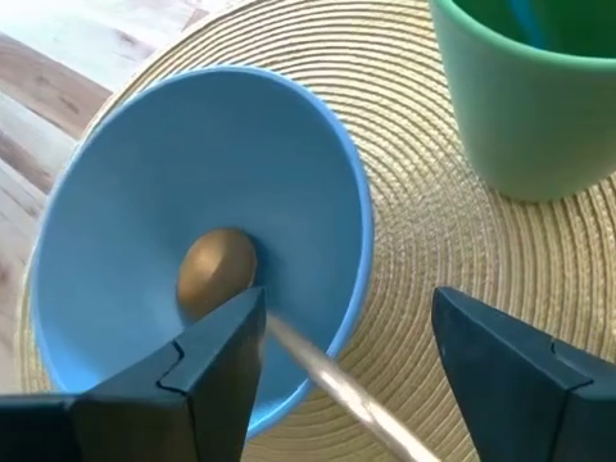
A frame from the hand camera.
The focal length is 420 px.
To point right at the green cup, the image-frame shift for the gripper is up.
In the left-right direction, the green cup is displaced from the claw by four centimetres to the right.
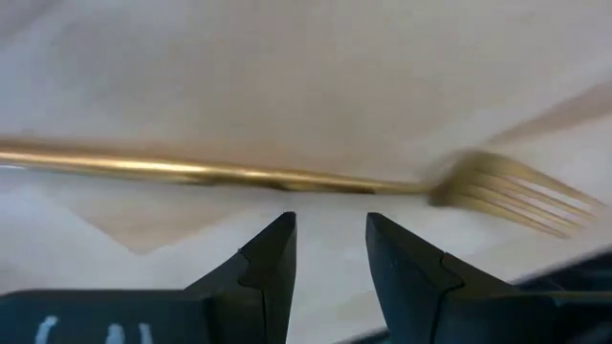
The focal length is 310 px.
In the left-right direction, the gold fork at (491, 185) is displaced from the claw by seven centimetres to the right.
